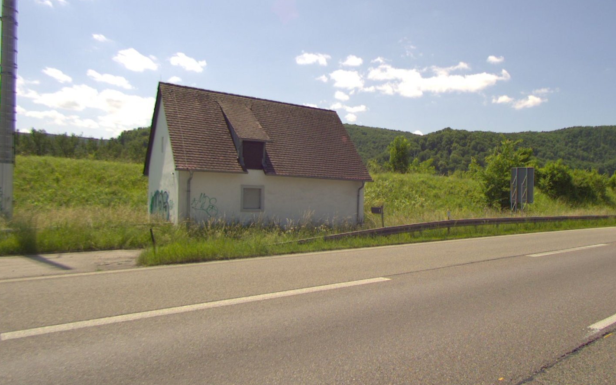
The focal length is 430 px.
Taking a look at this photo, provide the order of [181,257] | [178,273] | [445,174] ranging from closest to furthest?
[178,273] → [181,257] → [445,174]

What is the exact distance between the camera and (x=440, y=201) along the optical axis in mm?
32454

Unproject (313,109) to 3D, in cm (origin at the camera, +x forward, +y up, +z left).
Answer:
(2586, 476, -37)

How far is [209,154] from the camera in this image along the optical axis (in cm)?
1967

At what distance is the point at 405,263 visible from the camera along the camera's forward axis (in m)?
10.3

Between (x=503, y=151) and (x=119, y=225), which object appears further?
(x=503, y=151)

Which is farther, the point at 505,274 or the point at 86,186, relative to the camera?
the point at 86,186

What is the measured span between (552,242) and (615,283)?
8.50 m

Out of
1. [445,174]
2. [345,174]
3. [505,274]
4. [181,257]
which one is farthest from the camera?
[445,174]

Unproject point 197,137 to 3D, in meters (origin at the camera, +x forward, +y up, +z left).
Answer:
(20.13, 2.43, 5.01)

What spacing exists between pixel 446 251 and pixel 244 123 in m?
12.4

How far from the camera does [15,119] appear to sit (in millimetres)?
17736

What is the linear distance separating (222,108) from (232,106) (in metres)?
0.74

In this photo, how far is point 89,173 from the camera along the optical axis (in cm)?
2863

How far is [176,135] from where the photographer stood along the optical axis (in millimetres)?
19627

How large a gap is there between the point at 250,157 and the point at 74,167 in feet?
47.5

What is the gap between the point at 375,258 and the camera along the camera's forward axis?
11247mm

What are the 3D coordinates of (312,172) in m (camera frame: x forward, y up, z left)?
(21.84, 0.99, -0.28)

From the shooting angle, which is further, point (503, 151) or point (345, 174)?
point (503, 151)

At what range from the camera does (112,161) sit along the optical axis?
103 ft

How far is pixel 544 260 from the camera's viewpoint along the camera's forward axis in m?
10.5

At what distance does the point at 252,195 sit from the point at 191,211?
293 cm

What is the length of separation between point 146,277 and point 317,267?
3.55 metres
